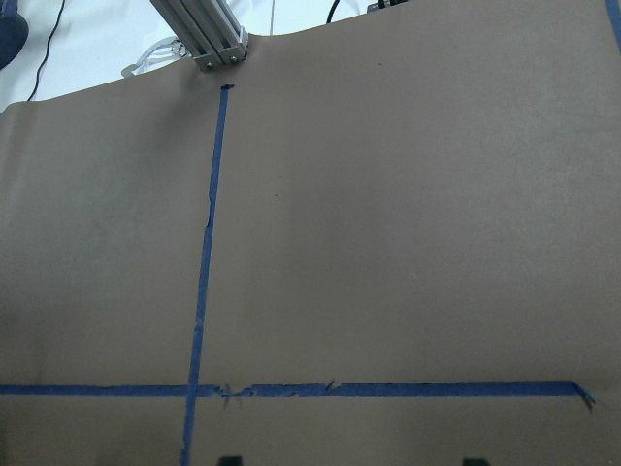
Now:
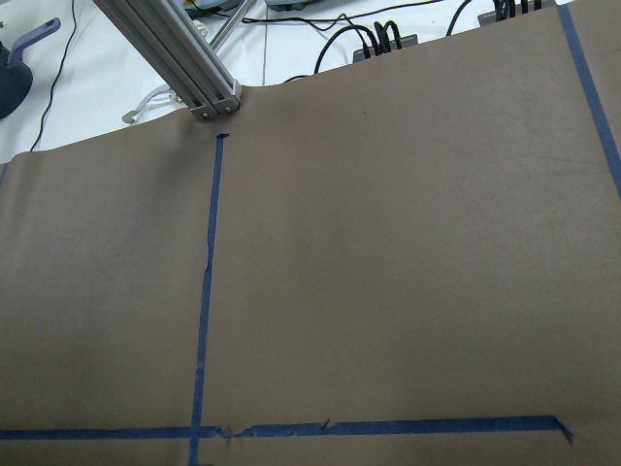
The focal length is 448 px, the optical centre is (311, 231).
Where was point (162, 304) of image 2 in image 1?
[160, 260]
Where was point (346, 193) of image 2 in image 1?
[358, 148]
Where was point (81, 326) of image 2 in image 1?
[76, 281]
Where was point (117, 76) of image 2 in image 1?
[117, 29]
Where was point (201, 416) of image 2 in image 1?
[199, 375]
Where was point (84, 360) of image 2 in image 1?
[78, 316]
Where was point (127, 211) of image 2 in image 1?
[125, 164]
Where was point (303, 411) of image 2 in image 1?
[306, 371]
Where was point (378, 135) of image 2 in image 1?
[394, 88]
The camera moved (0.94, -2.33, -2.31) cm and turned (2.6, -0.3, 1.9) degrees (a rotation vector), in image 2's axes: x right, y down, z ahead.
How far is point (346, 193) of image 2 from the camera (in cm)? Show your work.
Match in image 1: (358, 148)
Lens distortion: small
With the camera's turn undone = (358, 148) rotated by (-2.6, 0.3, -1.9) degrees = (358, 167)
Shift in y = 167 - 193 = -26 px
Pixels from centre = 167 - 231 = -64 px
Depth = (focal length × move down - pixels from centre × move ahead) / shift = (448 × (-2.33) - (-64) × (-2.31)) / (-26) = (-1043.84 - 147.84) / (-26) = -1191.68 / (-26) = 45.8 cm
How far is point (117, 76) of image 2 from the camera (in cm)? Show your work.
Match in image 1: (117, 29)
Lens distortion: small
With the camera's turn undone = (117, 29) rotated by (-2.6, 0.3, -1.9) degrees = (117, 60)
Shift in y = 60 - 76 = -16 px
Pixels from centre = 60 - 231 = -171 px
Depth = (focal length × move down - pixels from centre × move ahead) / shift = (448 × (-2.33) - (-171) × (-2.31)) / (-16) = (-1043.84 - 395.01) / (-16) = -1438.85 / (-16) = 89.9 cm
